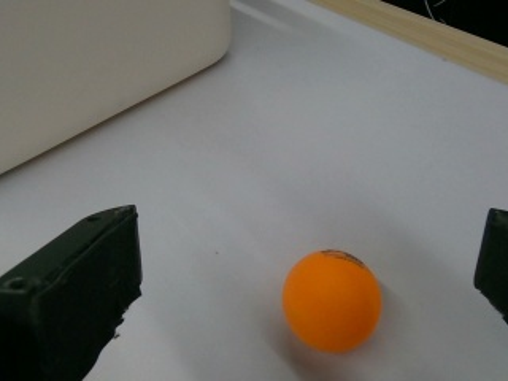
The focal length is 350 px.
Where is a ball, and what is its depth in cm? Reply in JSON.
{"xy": [332, 300], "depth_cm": 12.9}
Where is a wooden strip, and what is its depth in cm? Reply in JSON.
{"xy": [492, 64], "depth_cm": 31.2}
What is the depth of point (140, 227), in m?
0.188
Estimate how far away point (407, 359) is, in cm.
14.5
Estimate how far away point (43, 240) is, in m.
0.186
